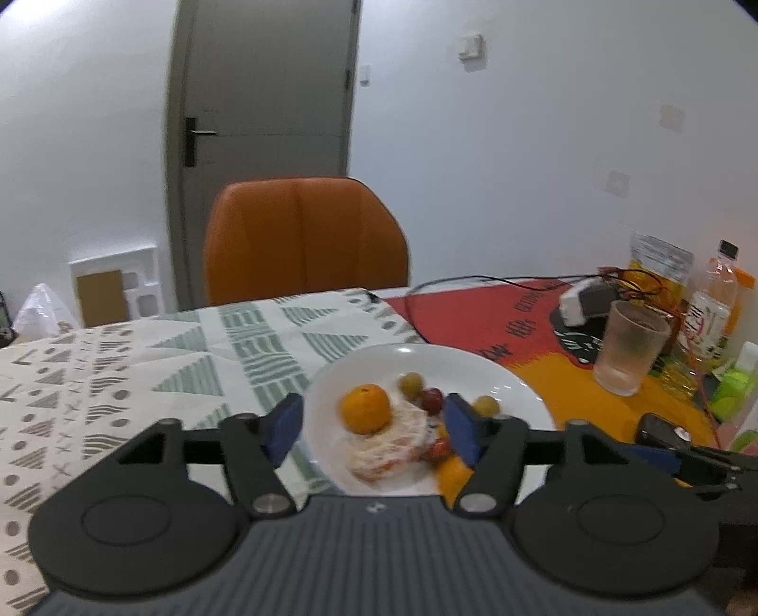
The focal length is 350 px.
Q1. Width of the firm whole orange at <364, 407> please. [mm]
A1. 41 millimeters wide.

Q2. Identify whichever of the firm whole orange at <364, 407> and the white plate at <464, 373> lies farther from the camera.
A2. The more distant is the white plate.

